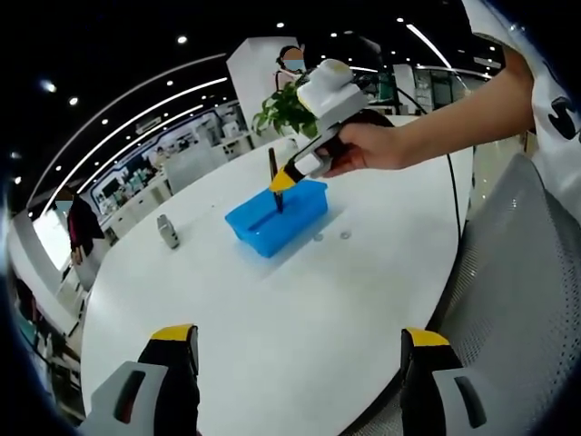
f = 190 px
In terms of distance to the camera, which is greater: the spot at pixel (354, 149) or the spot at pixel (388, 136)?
spot at pixel (354, 149)
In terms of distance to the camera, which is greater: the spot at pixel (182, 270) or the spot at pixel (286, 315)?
spot at pixel (182, 270)
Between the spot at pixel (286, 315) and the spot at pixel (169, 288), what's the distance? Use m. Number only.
0.265
